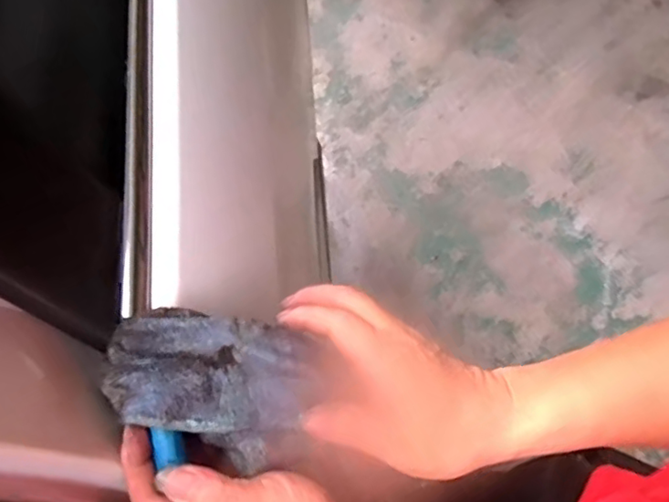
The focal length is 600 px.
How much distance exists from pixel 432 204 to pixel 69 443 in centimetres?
139.3

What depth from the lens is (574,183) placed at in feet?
5.240

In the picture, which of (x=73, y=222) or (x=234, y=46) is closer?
(x=73, y=222)

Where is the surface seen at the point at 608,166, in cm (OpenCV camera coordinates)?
(73.1, -22.5, 160.8)

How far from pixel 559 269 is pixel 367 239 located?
499mm

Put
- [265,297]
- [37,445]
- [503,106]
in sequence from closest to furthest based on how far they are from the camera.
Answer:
[37,445] < [265,297] < [503,106]

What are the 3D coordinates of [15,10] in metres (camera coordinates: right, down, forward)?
(-0.175, -0.132, 0.331)

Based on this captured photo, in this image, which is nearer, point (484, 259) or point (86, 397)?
point (86, 397)

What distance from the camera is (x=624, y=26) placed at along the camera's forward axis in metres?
1.806

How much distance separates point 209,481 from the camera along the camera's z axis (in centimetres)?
29.9

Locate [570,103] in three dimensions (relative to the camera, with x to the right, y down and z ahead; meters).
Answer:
(0.653, -0.407, 1.664)

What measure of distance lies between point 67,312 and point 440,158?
1.479 m

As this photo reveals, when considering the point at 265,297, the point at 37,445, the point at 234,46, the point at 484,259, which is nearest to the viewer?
the point at 37,445

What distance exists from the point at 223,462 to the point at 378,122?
145.1cm

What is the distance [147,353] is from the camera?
32.9cm

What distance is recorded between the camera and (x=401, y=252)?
5.240 ft

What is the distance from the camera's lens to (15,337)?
0.969ft

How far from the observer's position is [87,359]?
0.354 m

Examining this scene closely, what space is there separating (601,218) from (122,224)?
144.5cm

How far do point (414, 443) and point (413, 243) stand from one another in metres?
1.277

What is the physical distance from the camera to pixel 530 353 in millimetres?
1478

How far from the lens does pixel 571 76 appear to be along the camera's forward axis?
1.705 meters

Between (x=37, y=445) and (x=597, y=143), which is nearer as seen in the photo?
(x=37, y=445)
